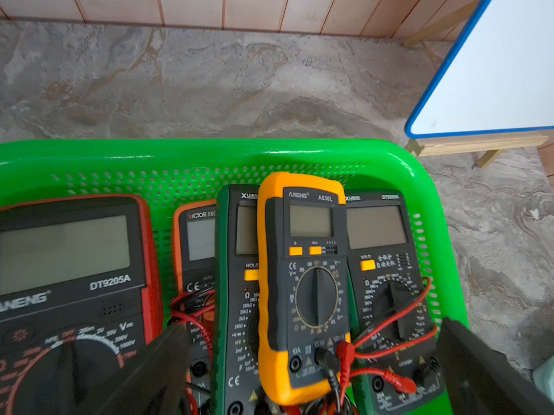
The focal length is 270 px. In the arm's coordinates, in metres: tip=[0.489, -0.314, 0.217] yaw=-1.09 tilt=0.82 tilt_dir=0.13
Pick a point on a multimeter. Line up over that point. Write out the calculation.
Multimeter: at (303, 289)
Going straight down, the gripper lands at: (267, 304)
Offset right in the image ~ 0.023 m
Offset up in the image ~ 0.009 m
Image right, in the arm's axes = (cos(yaw), sin(yaw)) = (cos(-1.09), sin(-1.09)) = (0.462, -0.887)
Image up, in the arm's axes = (-sin(yaw), cos(yaw)) = (0.887, 0.462)
Move = offset right * image right + offset up * image up = 0.023 * (0.462, -0.887) + 0.009 * (0.887, 0.462) = (0.019, -0.016) m
New position = tip + move = (0.489, -0.314) + (0.019, -0.016) = (0.508, -0.330) m
Distance to move = sqrt(0.019**2 + (-0.016)**2) = 0.025 m
Lined up before the move (within 0.02 m)? 0.025 >= 0.02, so no
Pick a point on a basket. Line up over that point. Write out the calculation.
Basket: at (185, 157)
Going straight down, the gripper lands at: (267, 304)
Offset right in the image ~ -0.059 m
Offset up in the image ~ 0.092 m
Image right, in the arm's axes = (cos(yaw), sin(yaw)) = (cos(-1.09), sin(-1.09)) = (0.462, -0.887)
Image up, in the arm's axes = (-sin(yaw), cos(yaw)) = (0.887, 0.462)
Move = offset right * image right + offset up * image up = -0.059 * (0.462, -0.887) + 0.092 * (0.887, 0.462) = (0.054, 0.095) m
New position = tip + move = (0.489, -0.314) + (0.054, 0.095) = (0.543, -0.219) m
Distance to move = sqrt(0.054**2 + 0.095**2) = 0.109 m
Lined up before the move (within 0.02 m)? 0.109 >= 0.02, so no
